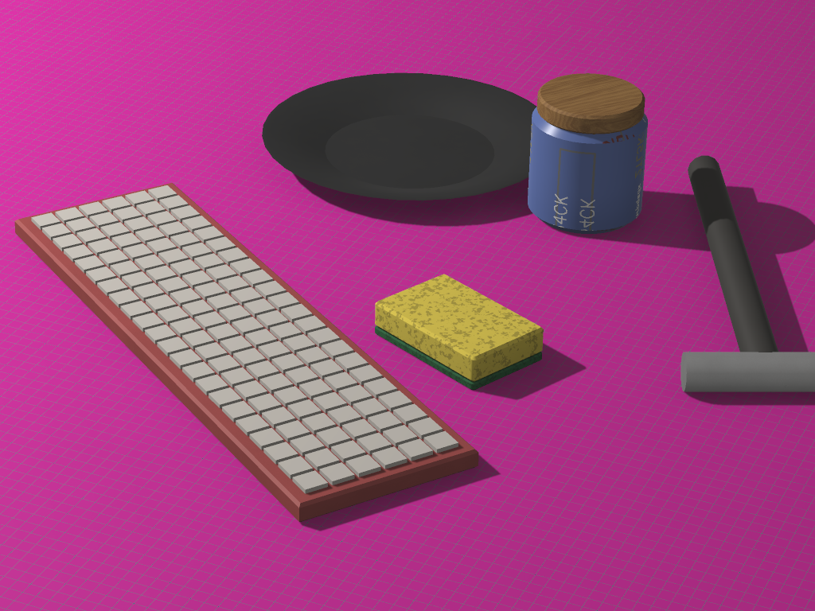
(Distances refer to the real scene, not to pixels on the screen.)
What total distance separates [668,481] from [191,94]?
0.67 metres

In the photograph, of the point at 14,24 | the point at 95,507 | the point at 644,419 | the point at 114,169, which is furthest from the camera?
the point at 14,24

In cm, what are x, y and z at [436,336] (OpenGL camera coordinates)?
(2.0, -2.1, -170.9)

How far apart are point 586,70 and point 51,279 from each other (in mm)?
563

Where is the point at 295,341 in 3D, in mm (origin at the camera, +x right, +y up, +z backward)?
(-76, -24, -1715)

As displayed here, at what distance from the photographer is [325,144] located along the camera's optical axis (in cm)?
201.4

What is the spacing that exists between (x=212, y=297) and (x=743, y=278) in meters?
0.37

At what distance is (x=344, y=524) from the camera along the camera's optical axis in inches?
61.23

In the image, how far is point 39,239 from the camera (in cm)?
184.2

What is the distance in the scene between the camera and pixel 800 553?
1.54 meters

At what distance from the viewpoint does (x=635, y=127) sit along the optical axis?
1872 mm

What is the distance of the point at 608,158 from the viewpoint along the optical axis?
1863 mm

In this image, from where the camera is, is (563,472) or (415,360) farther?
(415,360)

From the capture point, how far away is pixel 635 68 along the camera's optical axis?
2168 millimetres

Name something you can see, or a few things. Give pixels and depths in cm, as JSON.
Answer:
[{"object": "sponge", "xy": [458, 331], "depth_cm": 171.5}, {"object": "plate", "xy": [403, 136], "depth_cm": 203.0}]

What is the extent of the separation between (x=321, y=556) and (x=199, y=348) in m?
0.23

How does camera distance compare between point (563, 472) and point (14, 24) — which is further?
point (14, 24)

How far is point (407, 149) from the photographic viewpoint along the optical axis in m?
2.01
